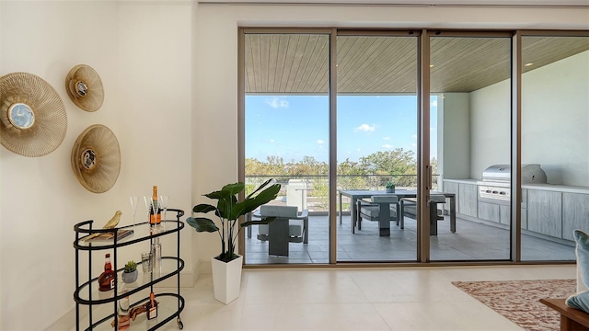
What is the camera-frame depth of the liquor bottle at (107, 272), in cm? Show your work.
Opposite edges: (106, 253), (106, 291)
True size across the line of sight ~ 26.2 cm
Apparent size = 291 - 253 = 38 px
Focal length ~ 250 px
Distance = focal length * true size / apparent size = 250 * 26.2 / 38 = 172.4 cm
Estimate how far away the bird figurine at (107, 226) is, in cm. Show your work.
Opposite edges: (85, 241), (121, 211)
True size across the line of sight ~ 34.9 cm
Apparent size = sqrt((121 - 85)**2 + (241 - 211)**2) = 47 px
Distance = focal length * true size / apparent size = 250 * 34.9 / 47 = 185.6 cm
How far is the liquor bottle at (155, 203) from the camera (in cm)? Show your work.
Opposite edges: (155, 185), (154, 225)
True size across the line of sight ~ 32.1 cm
Apparent size = sqrt((155 - 154)**2 + (225 - 185)**2) = 40 px
Distance = focal length * true size / apparent size = 250 * 32.1 / 40 = 200.6 cm
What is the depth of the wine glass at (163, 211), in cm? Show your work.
Opposite edges: (163, 196), (163, 229)
True size across the line of sight ~ 27.3 cm
Apparent size = 229 - 196 = 33 px
Distance = focal length * true size / apparent size = 250 * 27.3 / 33 = 206.8 cm
